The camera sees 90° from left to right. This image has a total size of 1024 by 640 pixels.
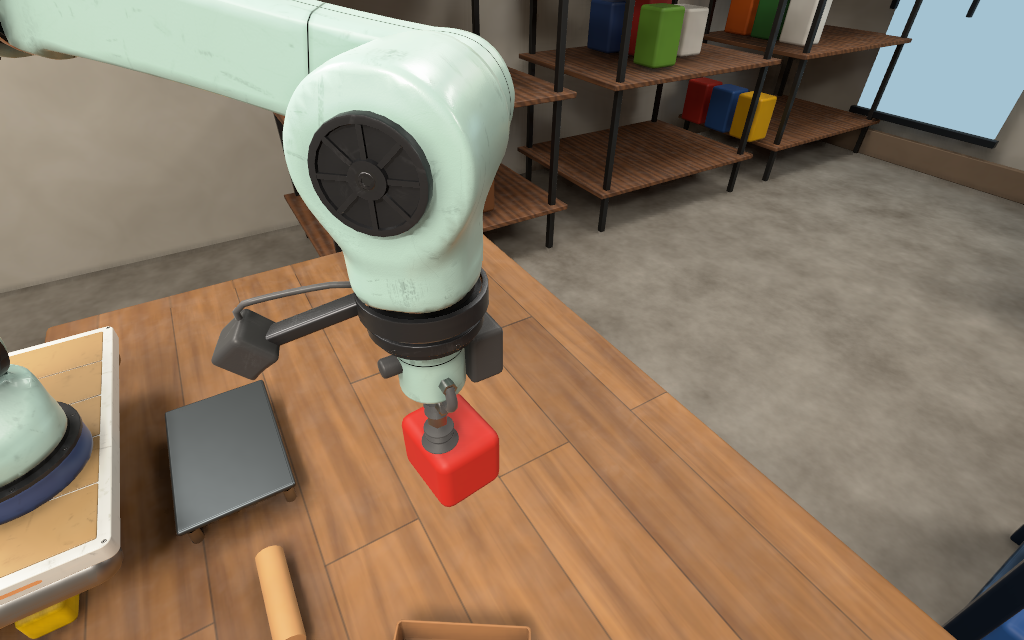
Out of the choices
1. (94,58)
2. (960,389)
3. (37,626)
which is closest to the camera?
(94,58)

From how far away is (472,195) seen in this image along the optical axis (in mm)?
198

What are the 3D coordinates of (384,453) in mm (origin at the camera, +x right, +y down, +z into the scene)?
(-215, 225, 862)

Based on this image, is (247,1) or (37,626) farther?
(37,626)

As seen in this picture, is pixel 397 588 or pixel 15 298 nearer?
pixel 397 588

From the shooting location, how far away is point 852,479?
5.895 feet

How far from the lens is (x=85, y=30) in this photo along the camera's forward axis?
0.268m

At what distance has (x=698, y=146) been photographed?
3.683 m

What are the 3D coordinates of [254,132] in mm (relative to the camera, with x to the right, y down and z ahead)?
(-1443, -1051, 2868)

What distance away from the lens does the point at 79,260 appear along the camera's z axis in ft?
9.036

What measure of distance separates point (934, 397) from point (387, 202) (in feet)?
8.698

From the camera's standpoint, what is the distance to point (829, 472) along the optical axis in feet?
5.968

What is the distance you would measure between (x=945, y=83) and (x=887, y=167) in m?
0.648

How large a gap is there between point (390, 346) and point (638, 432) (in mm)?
730

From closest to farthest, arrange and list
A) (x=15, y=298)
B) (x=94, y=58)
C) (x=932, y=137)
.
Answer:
(x=94, y=58)
(x=15, y=298)
(x=932, y=137)

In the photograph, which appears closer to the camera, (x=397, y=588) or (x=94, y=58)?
(x=94, y=58)

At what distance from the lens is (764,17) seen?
3.615 meters

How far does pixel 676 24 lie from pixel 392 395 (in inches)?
109.28

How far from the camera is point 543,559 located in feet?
2.365

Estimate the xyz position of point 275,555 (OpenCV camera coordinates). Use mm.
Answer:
(-318, 317, 688)

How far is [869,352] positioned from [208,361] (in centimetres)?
259.5

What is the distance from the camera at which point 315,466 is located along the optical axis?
2.758 feet

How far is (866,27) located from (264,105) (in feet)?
18.024
